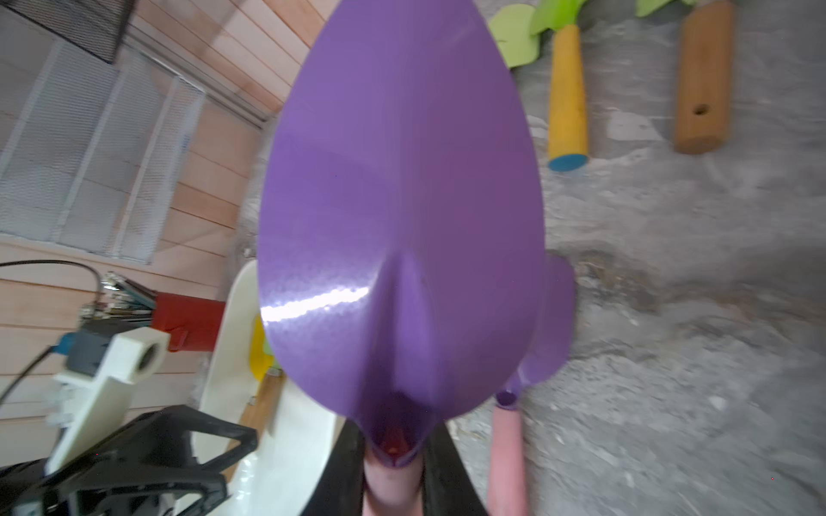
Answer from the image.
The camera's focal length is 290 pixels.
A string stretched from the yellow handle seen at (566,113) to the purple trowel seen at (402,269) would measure 210 millimetres.
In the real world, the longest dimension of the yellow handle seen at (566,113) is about 102 millimetres.
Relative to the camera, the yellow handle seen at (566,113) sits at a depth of 205 millimetres.
